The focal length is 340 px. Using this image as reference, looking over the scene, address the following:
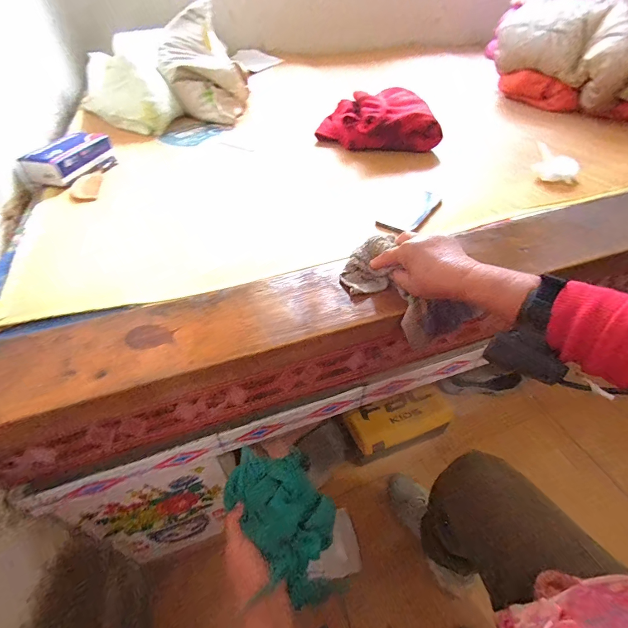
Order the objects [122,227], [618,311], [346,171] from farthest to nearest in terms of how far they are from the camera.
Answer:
[346,171] > [122,227] > [618,311]

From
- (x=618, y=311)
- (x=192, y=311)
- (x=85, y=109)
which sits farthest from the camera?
(x=85, y=109)

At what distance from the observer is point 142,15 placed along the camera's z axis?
1790 mm

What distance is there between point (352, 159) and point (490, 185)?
34.7cm

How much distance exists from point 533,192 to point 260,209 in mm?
607

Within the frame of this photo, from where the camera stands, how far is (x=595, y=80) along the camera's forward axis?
0.991 m

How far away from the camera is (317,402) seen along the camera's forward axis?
0.548m

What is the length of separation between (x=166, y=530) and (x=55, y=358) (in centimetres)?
49.6

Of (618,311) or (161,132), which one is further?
(161,132)

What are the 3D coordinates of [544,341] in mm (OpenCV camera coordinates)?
(221, 27, 323)

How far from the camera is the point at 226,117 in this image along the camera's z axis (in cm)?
103.7

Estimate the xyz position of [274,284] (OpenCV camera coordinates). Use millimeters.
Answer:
(-56, -43, 483)

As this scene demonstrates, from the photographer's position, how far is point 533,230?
56.4 cm

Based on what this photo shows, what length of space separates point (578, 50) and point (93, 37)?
2.248 metres

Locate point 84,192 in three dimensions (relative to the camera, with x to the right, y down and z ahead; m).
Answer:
(-0.472, -0.249, 0.694)

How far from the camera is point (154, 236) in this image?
0.699m

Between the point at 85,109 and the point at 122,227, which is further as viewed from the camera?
the point at 85,109

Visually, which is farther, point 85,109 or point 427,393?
point 85,109

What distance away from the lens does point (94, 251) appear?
61.8 centimetres

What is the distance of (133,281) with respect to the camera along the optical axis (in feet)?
2.067

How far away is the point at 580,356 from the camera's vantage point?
306 mm

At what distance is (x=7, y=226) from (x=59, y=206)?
90mm

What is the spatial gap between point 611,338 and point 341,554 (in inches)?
30.75
